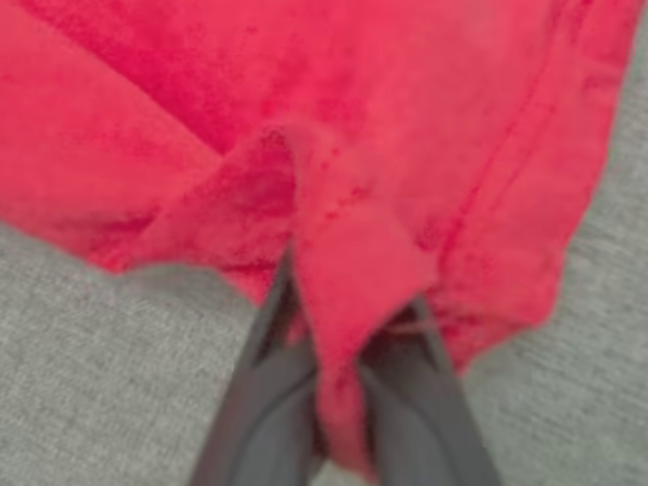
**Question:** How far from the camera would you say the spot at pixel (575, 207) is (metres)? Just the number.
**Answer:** 0.149

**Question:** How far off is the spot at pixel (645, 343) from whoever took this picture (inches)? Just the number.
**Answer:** 5.7

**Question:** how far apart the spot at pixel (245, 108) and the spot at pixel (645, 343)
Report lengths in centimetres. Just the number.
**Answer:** 9.0

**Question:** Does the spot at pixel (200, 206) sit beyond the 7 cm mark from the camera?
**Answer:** Yes

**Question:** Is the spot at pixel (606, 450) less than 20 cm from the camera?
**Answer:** Yes

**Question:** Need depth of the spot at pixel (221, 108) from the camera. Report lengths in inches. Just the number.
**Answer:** 6.1

